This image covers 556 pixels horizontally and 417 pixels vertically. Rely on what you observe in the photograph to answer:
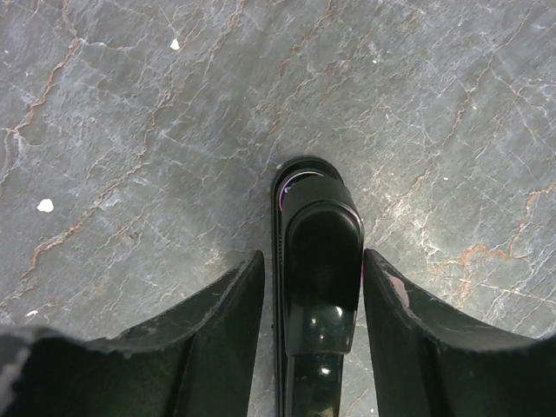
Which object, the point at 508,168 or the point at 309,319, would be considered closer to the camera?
the point at 309,319

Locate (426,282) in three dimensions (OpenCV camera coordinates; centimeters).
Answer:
(8.2, 4.1, 19.9)

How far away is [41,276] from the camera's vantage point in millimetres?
196

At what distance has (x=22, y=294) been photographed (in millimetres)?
197

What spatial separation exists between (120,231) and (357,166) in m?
0.122

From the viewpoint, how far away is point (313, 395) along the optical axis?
15.3 cm

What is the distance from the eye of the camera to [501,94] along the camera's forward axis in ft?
0.600

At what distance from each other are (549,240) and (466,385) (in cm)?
19.4

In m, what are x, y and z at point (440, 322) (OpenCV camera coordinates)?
(0.033, 0.023, 0.074)

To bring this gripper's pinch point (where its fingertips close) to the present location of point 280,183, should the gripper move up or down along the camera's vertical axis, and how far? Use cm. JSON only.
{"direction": "up", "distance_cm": 3.1}

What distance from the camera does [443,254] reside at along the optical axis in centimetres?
19.7

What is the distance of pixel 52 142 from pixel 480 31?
21.4cm

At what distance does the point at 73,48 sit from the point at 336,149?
129 mm

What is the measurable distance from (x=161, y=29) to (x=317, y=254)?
129 millimetres

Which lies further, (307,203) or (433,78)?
(433,78)

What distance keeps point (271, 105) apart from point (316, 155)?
0.106 feet

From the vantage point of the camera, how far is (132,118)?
7.24 inches

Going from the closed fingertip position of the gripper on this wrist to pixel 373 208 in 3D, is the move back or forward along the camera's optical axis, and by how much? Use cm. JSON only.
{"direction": "forward", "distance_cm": 4.4}

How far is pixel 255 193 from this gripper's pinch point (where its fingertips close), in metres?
0.055

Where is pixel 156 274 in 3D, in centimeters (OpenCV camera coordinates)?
(-6.0, 3.3, 19.6)

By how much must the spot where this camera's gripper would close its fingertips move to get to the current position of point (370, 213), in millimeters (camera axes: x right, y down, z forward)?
(35, -17, 44)

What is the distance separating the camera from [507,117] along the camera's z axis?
18.5 centimetres

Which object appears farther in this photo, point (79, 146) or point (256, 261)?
point (79, 146)

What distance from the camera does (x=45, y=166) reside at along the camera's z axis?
0.187 meters

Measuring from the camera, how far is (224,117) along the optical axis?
0.184 metres
